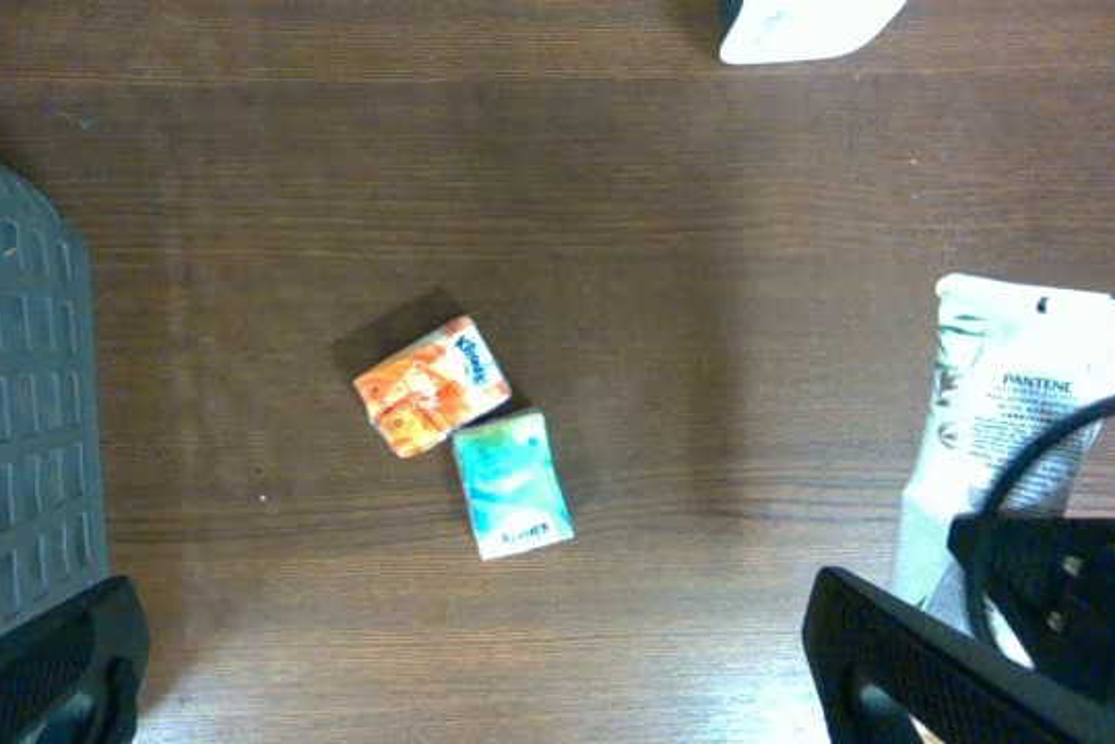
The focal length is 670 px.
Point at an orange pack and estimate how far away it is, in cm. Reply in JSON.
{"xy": [434, 385], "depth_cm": 37.5}
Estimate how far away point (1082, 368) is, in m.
0.260
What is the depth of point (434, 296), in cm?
39.8
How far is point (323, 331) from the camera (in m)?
0.396
